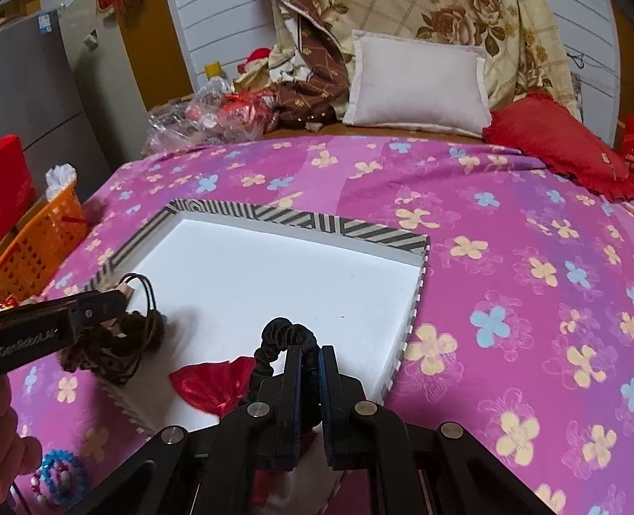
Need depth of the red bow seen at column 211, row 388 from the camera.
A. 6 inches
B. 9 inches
A. 6 inches

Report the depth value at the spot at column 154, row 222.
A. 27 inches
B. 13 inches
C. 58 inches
B. 13 inches

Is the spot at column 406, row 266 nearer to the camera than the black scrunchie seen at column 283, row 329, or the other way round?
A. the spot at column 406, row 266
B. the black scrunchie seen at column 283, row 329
B. the black scrunchie seen at column 283, row 329

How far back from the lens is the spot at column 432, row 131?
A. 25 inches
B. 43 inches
A. 25 inches

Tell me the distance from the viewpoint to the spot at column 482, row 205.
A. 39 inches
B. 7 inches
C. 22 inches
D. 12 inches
D. 12 inches

